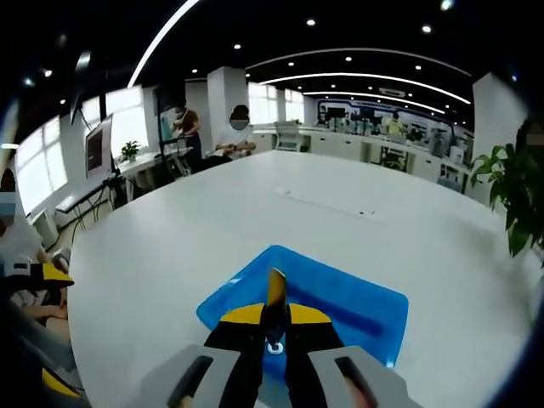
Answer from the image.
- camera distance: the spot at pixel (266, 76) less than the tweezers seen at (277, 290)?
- no
